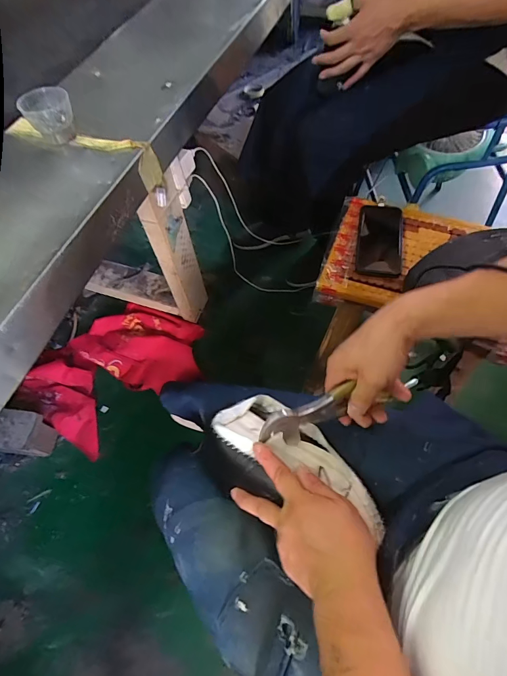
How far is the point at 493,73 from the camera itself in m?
0.702

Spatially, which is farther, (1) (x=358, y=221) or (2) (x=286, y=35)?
(2) (x=286, y=35)

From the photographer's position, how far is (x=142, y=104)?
2.105 ft

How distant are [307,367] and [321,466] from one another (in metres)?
0.662

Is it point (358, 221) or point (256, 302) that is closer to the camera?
point (358, 221)

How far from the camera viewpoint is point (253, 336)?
1.124 metres

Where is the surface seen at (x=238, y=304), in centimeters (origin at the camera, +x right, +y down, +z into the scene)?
(-4.6, -10.6, 116.3)

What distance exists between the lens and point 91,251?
44.3cm

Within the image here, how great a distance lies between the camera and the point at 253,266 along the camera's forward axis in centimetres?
121.4

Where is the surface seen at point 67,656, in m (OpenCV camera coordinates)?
(-0.380, 0.650, 0.759)

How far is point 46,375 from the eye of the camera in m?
1.004

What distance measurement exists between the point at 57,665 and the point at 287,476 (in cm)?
76.5

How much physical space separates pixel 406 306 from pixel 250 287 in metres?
0.832

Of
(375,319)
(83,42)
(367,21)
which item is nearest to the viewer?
(375,319)

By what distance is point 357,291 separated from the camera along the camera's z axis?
2.128 ft

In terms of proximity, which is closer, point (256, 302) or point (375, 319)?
point (375, 319)

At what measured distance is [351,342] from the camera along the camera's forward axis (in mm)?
398

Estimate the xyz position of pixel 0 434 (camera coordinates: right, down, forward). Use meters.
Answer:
(-0.610, 0.232, 0.899)

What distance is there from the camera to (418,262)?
65.0cm

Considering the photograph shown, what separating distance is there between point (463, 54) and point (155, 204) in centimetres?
63.4

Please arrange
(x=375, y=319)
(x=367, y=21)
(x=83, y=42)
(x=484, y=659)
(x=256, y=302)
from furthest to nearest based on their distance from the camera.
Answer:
(x=256, y=302)
(x=83, y=42)
(x=367, y=21)
(x=375, y=319)
(x=484, y=659)

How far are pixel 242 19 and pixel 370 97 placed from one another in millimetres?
322

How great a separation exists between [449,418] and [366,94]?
68.4 centimetres
